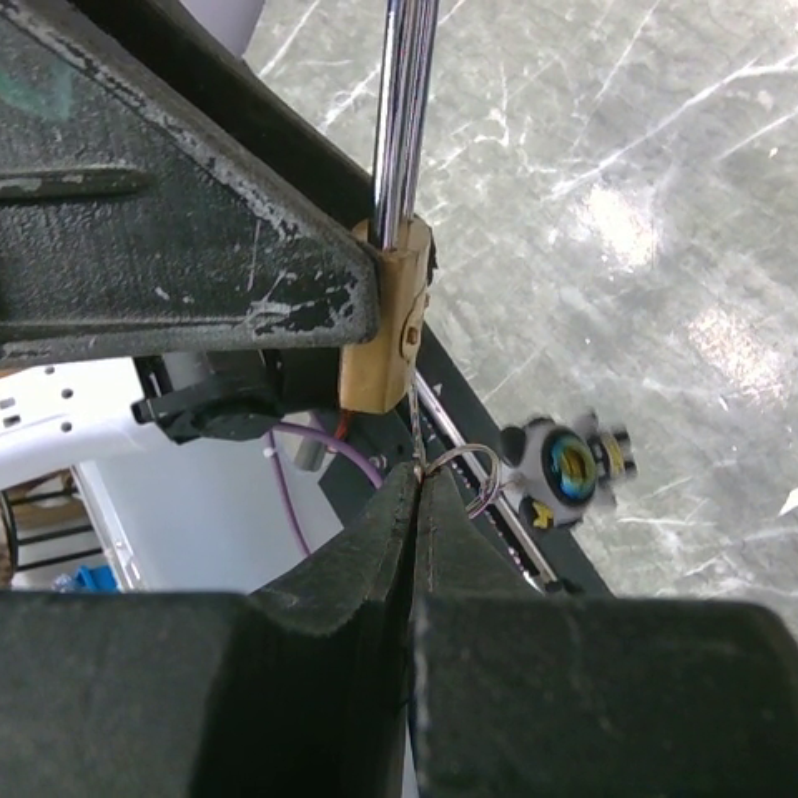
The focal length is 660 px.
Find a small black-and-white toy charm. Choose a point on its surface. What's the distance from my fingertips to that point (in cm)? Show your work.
Where the fingertips would meet: at (422, 476), depth ≈ 14.9 cm
Small black-and-white toy charm: at (561, 466), depth ≈ 17.0 cm
Ahead = object depth - fingertip depth = 17.0 - 14.9 = 2.1 cm
Right of the fingertips ≈ 3.5 cm
Down from the fingertips ≈ 0.0 cm
Total distance = √(ahead² + right² + down²) = √(2.1² + 3.5² + 0.0²) = 4.1 cm
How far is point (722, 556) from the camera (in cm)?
31.7
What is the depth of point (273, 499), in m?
0.563
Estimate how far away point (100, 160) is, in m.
0.089
